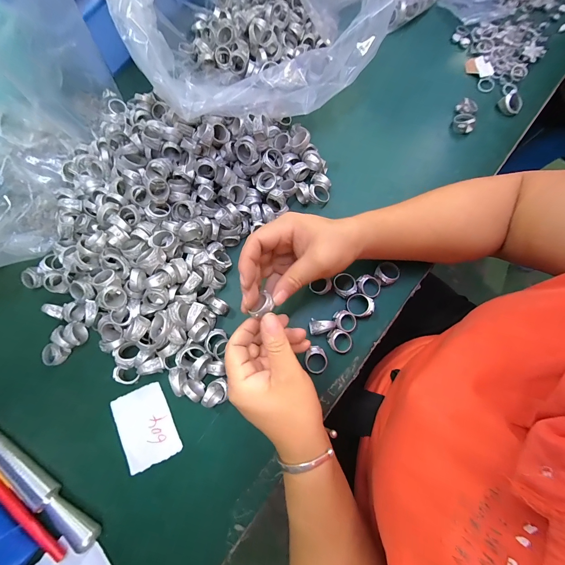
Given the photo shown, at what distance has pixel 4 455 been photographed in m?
0.277

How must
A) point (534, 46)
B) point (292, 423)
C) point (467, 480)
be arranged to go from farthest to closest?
1. point (534, 46)
2. point (292, 423)
3. point (467, 480)

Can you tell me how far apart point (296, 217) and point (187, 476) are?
28.1 centimetres

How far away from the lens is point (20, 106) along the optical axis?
0.331 metres

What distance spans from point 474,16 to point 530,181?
0.338m

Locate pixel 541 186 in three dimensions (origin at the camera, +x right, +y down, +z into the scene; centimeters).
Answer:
(23.9, -8.9, 25.7)

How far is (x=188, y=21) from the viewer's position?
0.432 m

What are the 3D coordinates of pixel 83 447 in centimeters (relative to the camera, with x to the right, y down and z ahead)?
(-20.8, 17.3, 29.1)

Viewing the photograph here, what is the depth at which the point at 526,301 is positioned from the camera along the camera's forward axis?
0.223m

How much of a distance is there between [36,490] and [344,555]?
11.19 inches

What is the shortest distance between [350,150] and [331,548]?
423mm

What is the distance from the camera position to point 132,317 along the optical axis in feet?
0.955

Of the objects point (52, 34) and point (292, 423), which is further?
point (52, 34)

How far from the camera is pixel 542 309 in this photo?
7.99 inches

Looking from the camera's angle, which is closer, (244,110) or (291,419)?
(291,419)

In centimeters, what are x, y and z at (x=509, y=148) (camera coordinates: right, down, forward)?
(30.1, -17.8, 36.9)

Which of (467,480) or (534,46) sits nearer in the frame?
(467,480)

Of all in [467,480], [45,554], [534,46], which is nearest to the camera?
[467,480]

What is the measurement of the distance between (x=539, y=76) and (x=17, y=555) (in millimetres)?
811

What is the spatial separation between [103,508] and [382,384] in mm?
333

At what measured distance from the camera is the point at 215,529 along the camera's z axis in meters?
0.269

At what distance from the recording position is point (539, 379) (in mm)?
181

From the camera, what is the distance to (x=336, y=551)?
0.211 metres
